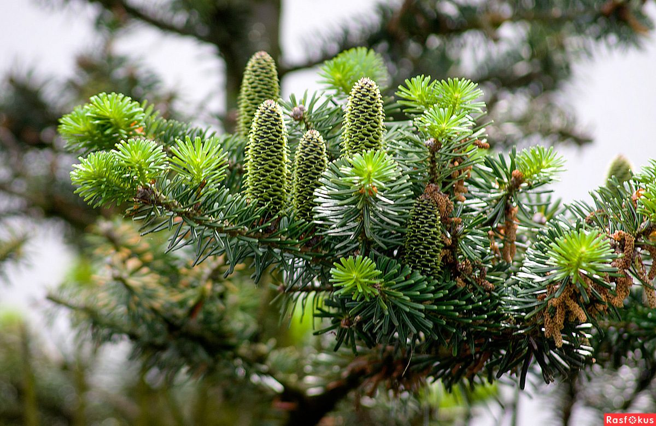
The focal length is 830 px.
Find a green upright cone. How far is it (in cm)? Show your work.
Position in the image: (268, 158)
Endpoints: (269, 99), (269, 213)
Size in pixels = 213 - 99 = 114 px
Physical size ~ 6.3 cm
Distance from the camera = focal length * physical size / size in pixels = 830 * 6.3 / 114 = 45.9 cm
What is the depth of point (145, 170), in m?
0.426
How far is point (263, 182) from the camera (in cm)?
46.0
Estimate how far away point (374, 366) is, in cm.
56.0
